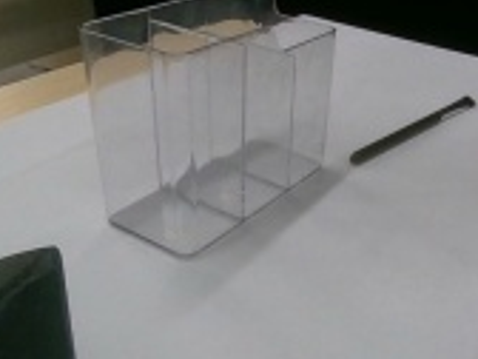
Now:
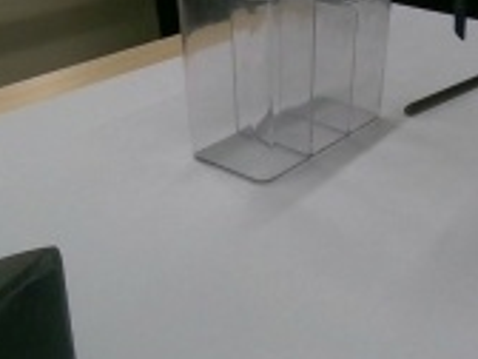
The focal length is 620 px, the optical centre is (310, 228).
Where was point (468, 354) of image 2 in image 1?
out of view
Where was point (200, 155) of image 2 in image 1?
[115, 219]
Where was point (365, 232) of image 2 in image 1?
[303, 320]
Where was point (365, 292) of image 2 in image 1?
out of view
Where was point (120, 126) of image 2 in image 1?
[27, 177]
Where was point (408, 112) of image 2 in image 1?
[354, 161]
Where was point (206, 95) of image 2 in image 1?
[120, 154]
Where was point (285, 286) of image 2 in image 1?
out of view
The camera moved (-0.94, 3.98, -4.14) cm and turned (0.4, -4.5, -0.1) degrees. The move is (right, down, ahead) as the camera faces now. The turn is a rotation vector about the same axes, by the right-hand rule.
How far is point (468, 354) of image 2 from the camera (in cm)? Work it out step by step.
In image 1: out of view, so can't triangulate
Depth by eye ~ 23.9 cm
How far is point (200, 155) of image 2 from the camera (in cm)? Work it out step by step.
In image 1: (115, 219)
Lens distortion: small
Corrected for the turn = (115, 219) rotated by (-0.4, 4.5, 0.1) degrees = (167, 223)
Parallax in y = 223 - 155 = 68 px
Pixels from centre = 223 - 228 = -5 px
Depth = (focal length * move down - pixels from centre * move ahead) / parallax = (620 * 3.98 - (-5) * (-4.14)) / 68 = (2467.6 - 20.7) / 68 = 2446.9 / 68 = 36.0 cm
